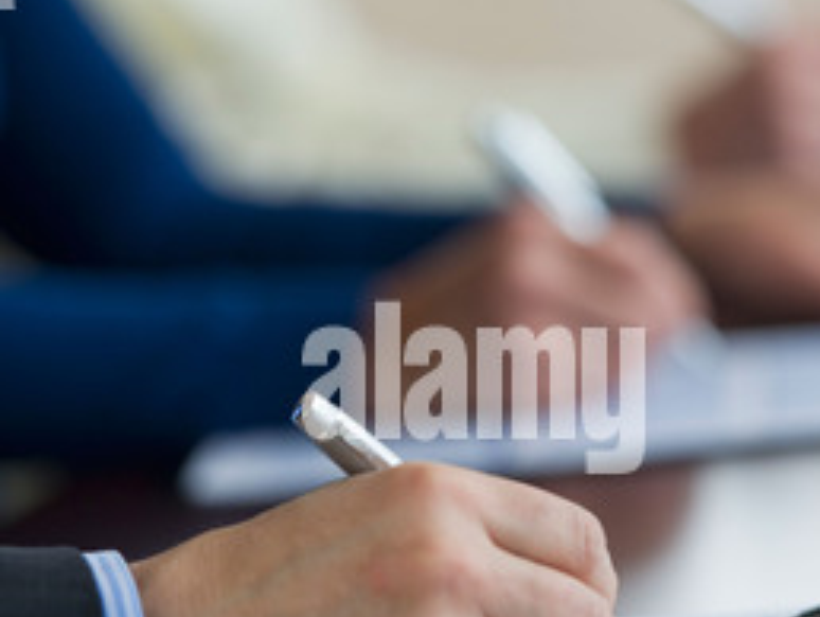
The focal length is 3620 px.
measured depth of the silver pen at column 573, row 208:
1.563 m
